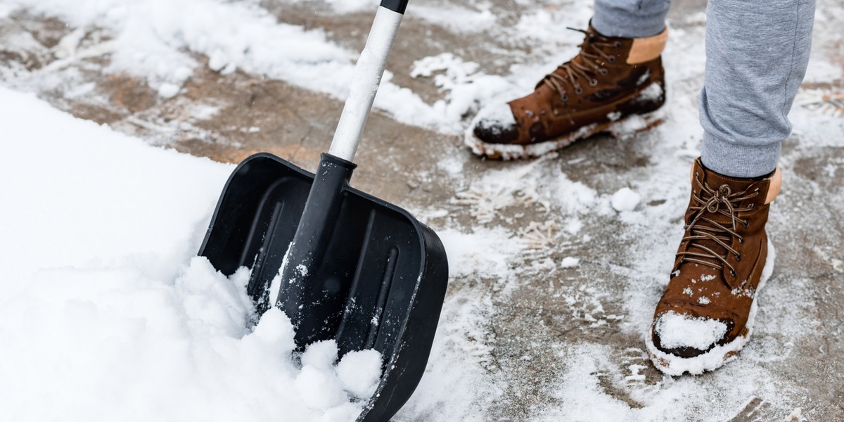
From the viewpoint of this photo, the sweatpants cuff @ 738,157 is 1.2 m away.
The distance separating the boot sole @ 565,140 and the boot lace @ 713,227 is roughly 0.4 m.
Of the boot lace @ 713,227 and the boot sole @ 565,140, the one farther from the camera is the boot sole.
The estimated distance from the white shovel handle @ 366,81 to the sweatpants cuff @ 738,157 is 0.5 m.
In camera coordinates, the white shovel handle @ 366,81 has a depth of 1.1 m.
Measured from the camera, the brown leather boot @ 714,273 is 1.2 m away.
